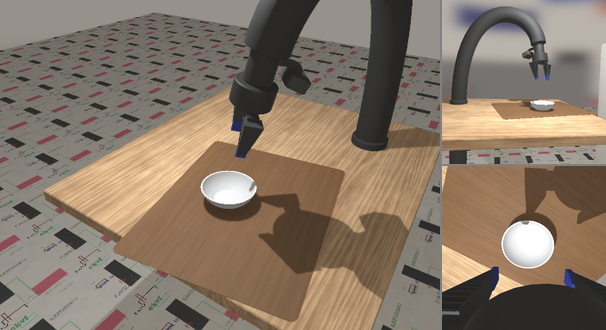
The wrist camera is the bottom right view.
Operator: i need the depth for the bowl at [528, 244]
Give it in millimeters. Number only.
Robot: 272
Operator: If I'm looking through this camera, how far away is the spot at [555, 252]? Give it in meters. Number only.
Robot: 0.280
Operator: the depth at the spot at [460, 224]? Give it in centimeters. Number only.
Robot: 26.9
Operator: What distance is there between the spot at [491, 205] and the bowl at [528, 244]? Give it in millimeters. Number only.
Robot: 122
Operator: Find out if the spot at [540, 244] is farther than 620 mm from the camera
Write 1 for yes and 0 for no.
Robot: 0
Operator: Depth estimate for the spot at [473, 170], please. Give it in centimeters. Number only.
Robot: 21.8
